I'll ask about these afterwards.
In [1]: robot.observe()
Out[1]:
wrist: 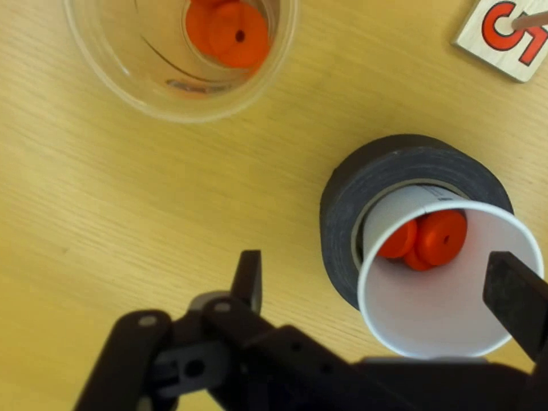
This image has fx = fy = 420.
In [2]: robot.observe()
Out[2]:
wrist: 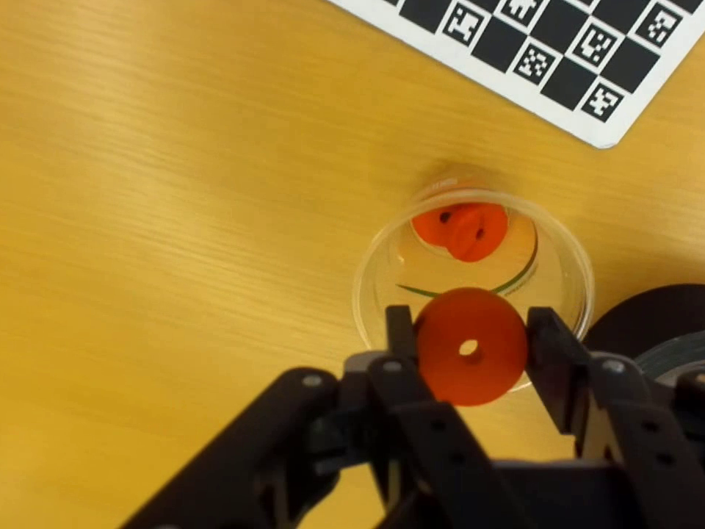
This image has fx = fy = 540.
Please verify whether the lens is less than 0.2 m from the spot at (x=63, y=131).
No
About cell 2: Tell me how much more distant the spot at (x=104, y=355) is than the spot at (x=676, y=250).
About 0.090 m
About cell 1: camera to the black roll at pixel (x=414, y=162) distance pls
About 0.242 m
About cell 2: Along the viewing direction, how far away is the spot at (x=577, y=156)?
About 0.286 m
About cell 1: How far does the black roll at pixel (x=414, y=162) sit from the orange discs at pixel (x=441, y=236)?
About 0.051 m
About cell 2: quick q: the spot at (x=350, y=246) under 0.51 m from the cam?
Yes
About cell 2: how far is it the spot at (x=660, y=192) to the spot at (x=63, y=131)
About 0.338 m
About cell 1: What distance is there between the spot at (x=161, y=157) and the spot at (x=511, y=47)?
About 0.241 m
